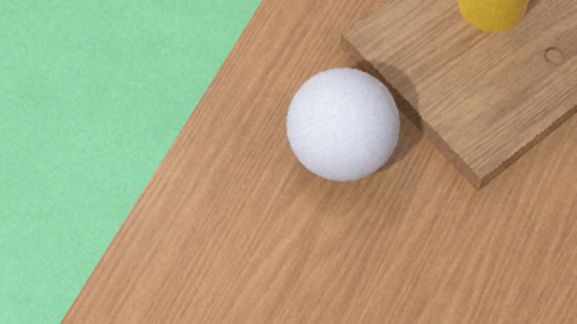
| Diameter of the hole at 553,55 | 0.012 m |
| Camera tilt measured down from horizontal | 65 degrees |
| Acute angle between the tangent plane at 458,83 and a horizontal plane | 0 degrees |
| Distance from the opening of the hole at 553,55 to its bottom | 0.004 m |
